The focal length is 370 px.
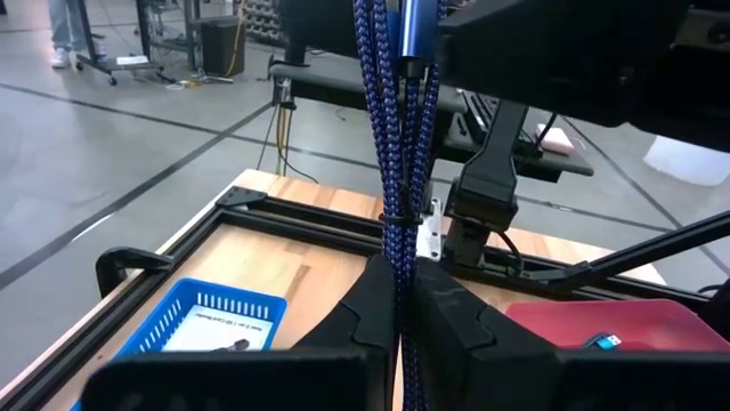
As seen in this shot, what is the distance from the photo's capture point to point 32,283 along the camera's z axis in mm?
1489

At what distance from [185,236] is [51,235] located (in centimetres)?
175.7

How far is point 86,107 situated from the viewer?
304.3 centimetres

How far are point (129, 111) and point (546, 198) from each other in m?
3.538

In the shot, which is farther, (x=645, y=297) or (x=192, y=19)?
(x=192, y=19)

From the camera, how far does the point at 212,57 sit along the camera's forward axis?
409.7 cm

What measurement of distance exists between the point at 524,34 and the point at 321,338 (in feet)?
0.289

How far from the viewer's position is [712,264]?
2.379 metres

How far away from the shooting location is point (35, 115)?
277.0cm

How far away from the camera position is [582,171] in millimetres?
860

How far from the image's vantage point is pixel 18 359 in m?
1.223

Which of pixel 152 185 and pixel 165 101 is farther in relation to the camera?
pixel 165 101

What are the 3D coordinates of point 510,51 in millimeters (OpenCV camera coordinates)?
(37, -41, 96)

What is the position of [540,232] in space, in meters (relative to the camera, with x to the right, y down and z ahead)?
(1.120, 0.153, 2.402)

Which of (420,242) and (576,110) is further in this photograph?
(420,242)

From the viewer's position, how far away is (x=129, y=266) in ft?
1.418

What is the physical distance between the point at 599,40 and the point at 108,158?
2.952 m
